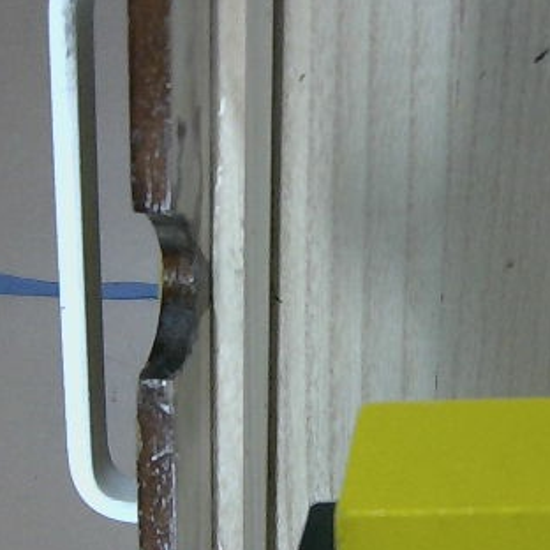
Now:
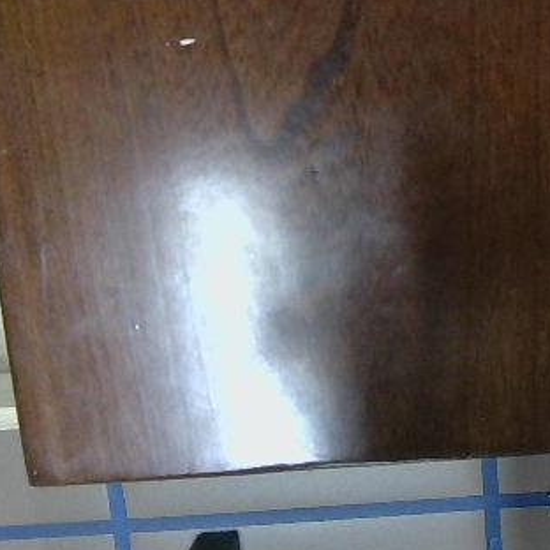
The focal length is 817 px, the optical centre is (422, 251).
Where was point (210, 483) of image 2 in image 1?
out of view
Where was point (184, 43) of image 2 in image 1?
out of view
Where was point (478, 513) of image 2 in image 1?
out of view
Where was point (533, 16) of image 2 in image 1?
out of view
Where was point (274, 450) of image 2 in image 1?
out of view
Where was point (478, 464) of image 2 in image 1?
out of view
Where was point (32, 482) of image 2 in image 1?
out of view
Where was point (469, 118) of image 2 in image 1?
out of view
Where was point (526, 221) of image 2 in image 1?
out of view
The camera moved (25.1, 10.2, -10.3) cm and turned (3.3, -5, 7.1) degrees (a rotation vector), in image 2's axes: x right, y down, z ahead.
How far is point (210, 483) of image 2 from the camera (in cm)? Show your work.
In image 1: out of view, so can't triangulate
Estimated depth ≈ 52.5 cm
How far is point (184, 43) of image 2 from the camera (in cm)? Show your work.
In image 1: out of view, so can't triangulate
Estimated depth ≈ 27.3 cm
